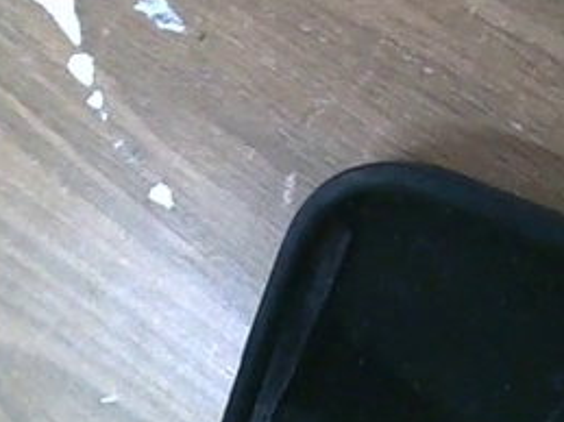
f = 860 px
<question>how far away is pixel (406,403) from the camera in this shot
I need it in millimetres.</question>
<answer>113 millimetres</answer>
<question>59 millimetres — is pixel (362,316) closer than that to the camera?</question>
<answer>No</answer>
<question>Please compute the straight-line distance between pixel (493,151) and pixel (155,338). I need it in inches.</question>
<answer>2.3 inches</answer>
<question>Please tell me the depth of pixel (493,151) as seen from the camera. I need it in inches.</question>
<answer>4.2 inches</answer>
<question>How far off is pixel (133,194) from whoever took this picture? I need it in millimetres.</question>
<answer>130 millimetres</answer>
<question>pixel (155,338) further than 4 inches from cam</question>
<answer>Yes</answer>
